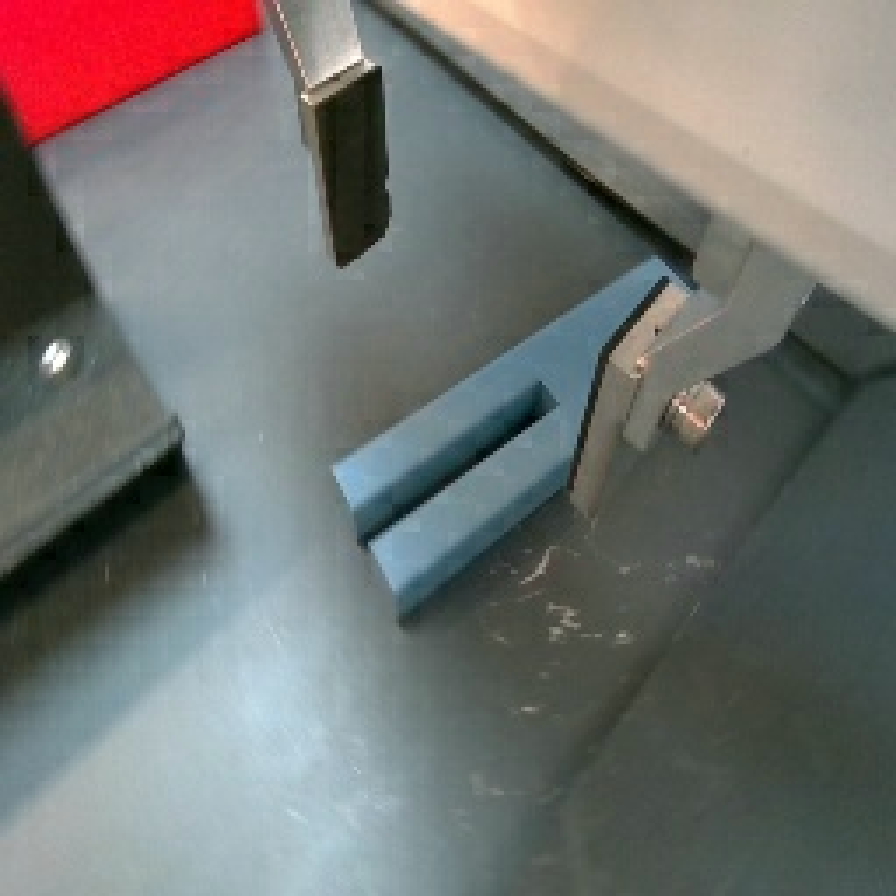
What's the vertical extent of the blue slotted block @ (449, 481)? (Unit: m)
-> 0.015 metres
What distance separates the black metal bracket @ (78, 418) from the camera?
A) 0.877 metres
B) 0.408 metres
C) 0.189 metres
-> C) 0.189 metres
